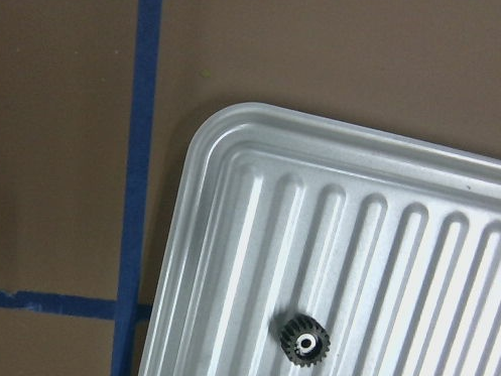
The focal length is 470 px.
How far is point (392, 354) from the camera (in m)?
0.23
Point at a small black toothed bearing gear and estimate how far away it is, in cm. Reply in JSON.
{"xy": [303, 337], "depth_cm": 21.8}
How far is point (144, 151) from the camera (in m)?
0.21
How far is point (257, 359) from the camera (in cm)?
23.0
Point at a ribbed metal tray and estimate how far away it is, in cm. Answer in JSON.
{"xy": [390, 238], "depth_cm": 22.1}
